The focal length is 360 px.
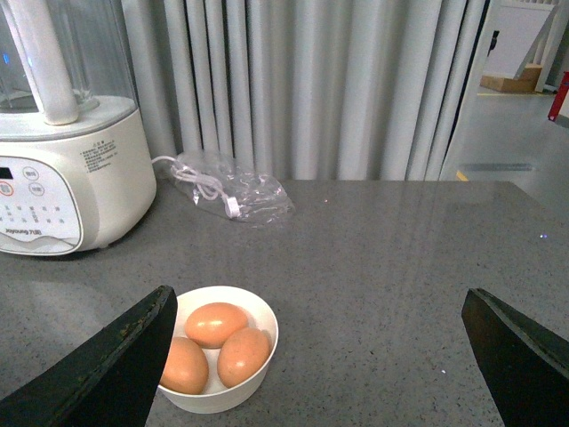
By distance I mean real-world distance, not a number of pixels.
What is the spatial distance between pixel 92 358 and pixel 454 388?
1.078 ft

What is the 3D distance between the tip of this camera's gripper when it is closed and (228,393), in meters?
0.205

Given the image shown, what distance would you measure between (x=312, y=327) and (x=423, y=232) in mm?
261

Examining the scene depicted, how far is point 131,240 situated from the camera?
0.510 metres

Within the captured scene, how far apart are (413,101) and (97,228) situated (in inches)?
22.04

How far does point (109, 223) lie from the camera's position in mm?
457

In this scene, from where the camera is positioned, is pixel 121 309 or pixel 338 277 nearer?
pixel 121 309

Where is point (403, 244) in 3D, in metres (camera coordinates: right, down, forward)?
(0.169, 0.038, 0.507)

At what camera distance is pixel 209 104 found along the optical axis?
0.623 metres

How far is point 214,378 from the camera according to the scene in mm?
307

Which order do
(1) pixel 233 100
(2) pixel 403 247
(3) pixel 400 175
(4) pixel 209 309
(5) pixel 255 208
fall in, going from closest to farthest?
(4) pixel 209 309 < (2) pixel 403 247 < (5) pixel 255 208 < (1) pixel 233 100 < (3) pixel 400 175

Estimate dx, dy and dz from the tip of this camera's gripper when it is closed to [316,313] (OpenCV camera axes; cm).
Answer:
(2.6, 8.2, 28.8)

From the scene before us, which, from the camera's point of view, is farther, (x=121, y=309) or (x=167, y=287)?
(x=121, y=309)

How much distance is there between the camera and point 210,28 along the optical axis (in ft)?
1.825

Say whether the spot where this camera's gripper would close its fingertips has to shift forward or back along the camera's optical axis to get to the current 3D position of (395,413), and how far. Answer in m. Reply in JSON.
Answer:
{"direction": "forward", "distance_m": 0.189}

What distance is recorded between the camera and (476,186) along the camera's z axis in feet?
2.174

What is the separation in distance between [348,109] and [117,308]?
51.0 cm

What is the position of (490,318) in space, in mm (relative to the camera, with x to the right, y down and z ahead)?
(52, 25, 88)

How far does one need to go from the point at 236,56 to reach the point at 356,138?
0.862 feet

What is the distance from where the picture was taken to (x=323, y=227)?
1.788 feet

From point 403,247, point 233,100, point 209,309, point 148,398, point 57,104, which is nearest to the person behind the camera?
point 148,398

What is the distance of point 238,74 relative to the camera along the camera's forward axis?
598mm

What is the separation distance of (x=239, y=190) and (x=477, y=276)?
0.366 m

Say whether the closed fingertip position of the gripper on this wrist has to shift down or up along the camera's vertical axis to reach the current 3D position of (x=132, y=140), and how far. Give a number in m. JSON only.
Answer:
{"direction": "up", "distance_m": 0.128}

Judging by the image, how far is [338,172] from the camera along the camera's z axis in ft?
2.439

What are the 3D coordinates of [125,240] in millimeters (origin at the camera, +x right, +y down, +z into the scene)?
(-230, 33, 510)

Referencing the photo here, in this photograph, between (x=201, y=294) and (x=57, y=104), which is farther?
(x=57, y=104)
